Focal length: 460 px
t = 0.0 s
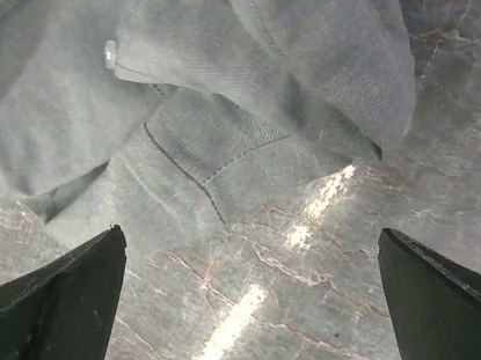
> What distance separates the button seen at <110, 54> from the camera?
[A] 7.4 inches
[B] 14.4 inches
[A]
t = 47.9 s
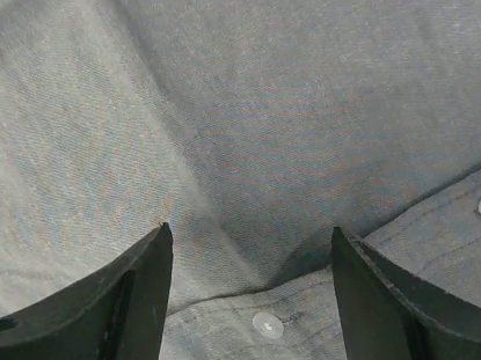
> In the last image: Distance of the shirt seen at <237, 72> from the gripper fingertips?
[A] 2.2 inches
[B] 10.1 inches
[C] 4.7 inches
[A]
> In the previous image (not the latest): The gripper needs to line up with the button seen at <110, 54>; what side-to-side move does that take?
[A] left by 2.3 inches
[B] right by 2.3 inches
[A]
